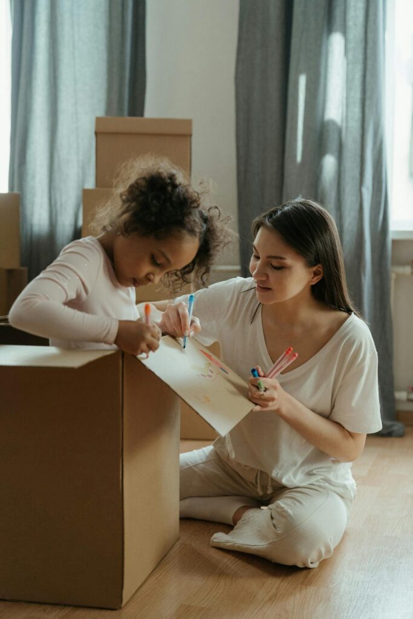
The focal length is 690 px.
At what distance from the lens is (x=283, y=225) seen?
4.52ft

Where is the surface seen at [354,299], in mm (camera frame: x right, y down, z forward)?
(544, -37, 2535)

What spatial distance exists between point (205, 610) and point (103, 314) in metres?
0.52

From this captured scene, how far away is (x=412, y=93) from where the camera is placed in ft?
8.61

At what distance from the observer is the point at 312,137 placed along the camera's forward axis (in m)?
2.53

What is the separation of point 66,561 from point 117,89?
196 centimetres

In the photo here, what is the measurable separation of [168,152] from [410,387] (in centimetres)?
129

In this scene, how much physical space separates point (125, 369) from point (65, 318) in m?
0.13

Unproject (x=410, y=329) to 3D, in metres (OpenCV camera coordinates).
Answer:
(0.79, 0.08, 2.66)

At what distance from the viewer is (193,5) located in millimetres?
2691

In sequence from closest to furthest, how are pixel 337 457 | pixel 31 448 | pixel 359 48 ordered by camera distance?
pixel 31 448, pixel 337 457, pixel 359 48

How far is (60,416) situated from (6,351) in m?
0.15

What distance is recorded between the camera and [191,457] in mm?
1642

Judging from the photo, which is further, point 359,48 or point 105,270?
point 359,48

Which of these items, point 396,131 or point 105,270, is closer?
point 105,270

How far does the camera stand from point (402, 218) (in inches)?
106

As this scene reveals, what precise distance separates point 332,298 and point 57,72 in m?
1.69

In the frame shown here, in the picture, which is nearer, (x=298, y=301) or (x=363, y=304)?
(x=298, y=301)

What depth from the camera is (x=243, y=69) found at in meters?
2.59

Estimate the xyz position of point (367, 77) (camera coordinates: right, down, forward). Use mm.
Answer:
(582, -841, 2484)

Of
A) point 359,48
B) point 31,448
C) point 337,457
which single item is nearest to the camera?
point 31,448

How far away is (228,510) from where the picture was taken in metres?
1.52

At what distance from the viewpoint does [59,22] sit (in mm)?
2633
